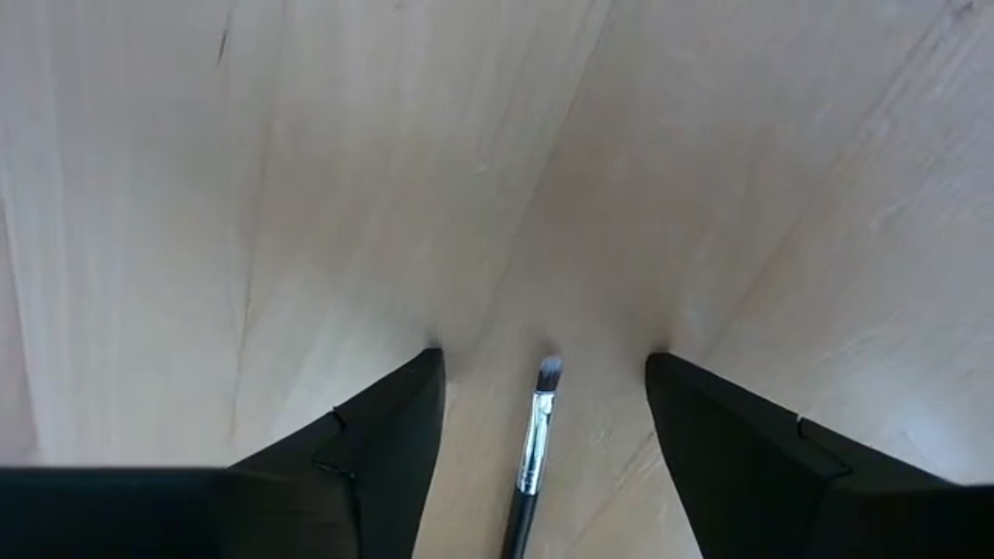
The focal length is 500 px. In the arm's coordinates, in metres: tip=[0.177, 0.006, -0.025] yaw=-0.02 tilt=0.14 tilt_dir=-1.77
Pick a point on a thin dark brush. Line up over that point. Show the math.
Thin dark brush: pixel (535, 443)
Where the gripper would land: (548, 372)
Offset right in the image ≈ -0.003 m
Offset up in the image ≈ -0.012 m
Image right, in the arm's axes = (cos(yaw), sin(yaw)) = (cos(-0.02), sin(-0.02)) = (1.000, -0.020)
Image up, in the arm's axes = (-sin(yaw), cos(yaw)) = (0.020, 1.000)
Move = offset right · image right + offset up · image up = -0.003 · (1.000, -0.020) + (-0.012) · (0.020, 1.000) = (-0.003, -0.012) m
Goal = tip + move = (0.177, 0.006) + (-0.003, -0.012) = (0.174, -0.006) m
Distance to move = √((-0.003)² + (-0.012)²) = 0.012 m
Lined up before the move (within 0.02 m)? 0.012 < 0.02, so yes
